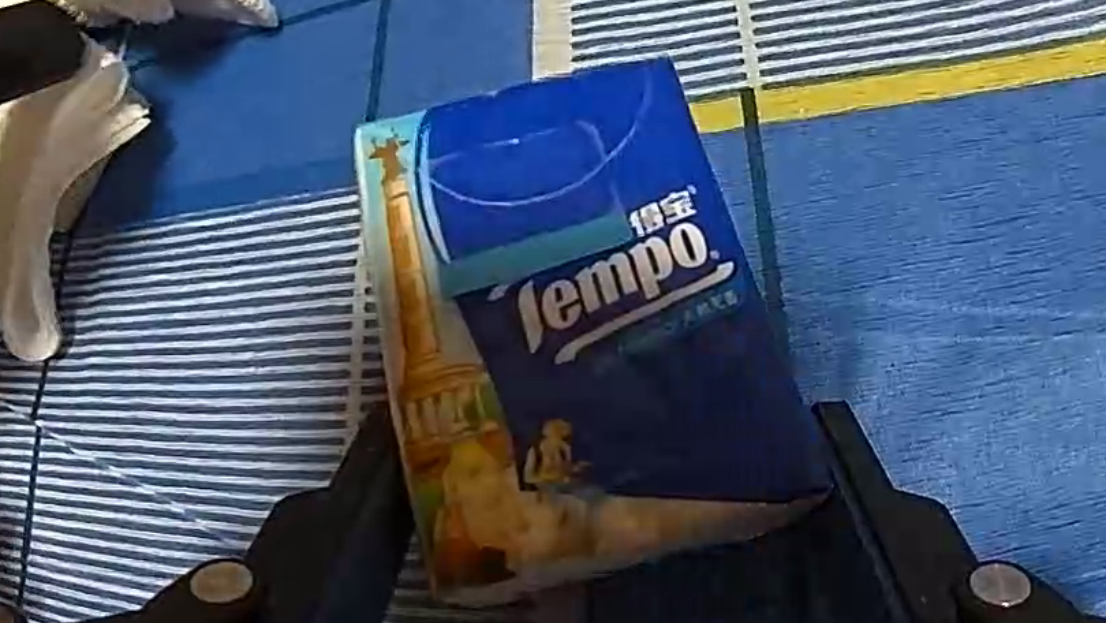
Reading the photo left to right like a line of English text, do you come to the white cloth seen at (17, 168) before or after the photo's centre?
before
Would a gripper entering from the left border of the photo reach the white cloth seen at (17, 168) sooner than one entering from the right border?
yes
